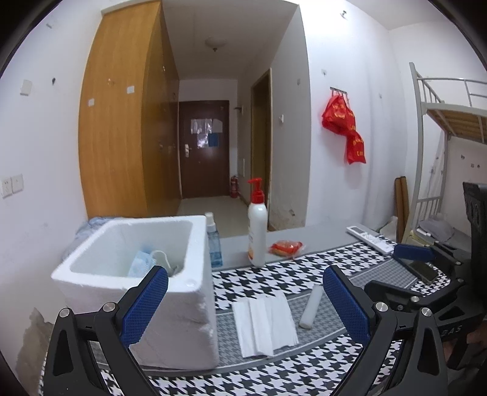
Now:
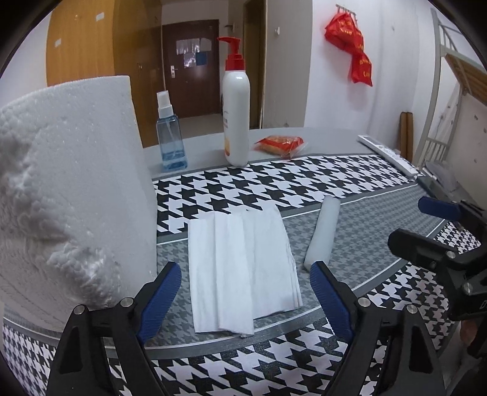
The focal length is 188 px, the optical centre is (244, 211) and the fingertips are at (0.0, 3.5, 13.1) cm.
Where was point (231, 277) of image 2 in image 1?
[260, 331]
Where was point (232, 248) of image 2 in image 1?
[260, 317]
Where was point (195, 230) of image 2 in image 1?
[237, 307]
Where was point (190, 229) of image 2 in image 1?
[234, 307]
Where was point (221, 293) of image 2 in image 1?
[257, 338]
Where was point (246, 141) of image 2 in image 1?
[263, 251]
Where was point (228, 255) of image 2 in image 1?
[258, 320]
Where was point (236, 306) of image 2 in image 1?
[264, 344]
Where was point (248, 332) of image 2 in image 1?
[271, 355]
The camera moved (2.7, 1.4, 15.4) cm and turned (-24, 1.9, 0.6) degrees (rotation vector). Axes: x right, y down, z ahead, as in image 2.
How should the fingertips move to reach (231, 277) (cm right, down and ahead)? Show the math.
Match in image 1: (260, 331)
Lens distortion: too large to triangulate
Depth ≈ 14.5 cm
Right of the camera ≈ -1.1 cm
Down from the camera ≈ 5.3 cm
From the fingertips = (right, down, depth) − fingertips = (-1.1, 5.3, 14.5) − (0.0, 3.5, 13.1) = (-1.1, 1.8, 1.4) cm
Between the fingers? no
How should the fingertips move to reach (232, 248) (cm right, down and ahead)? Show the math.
Match in image 1: (260, 317)
Lens distortion: significant, but it mostly cancels in the depth
With the camera's turn undone = (260, 317) rotated by (24, -1.9, -0.6) degrees = (253, 229)
Shift in x = 253 − 232 = 21 px
Pixels from centre = 253 − 244 = 9 px
Depth = (focal length × move right − pixels from centre × move ahead) / shift = (188 × 2.7 − 9 × 15.4) / 21 = (507.6 − 138.6) / 21 = 369 / 21 = 17.6 cm
Right of the camera = (x − centre x) × depth / focal length = (232 − 244) × 17.6 / 188 = -1.1 cm
Down from the camera = (y − centre y) × depth / focal length = (248 − 211) × 17.6 / 188 = 3.5 cm
From the fingertips = (right, down, depth) − fingertips = (-1.1, 3.5, 17.6) − (0.0, 3.5, 13.1) = (-1.1, 0.0, 4.5) cm
Between the fingers? no
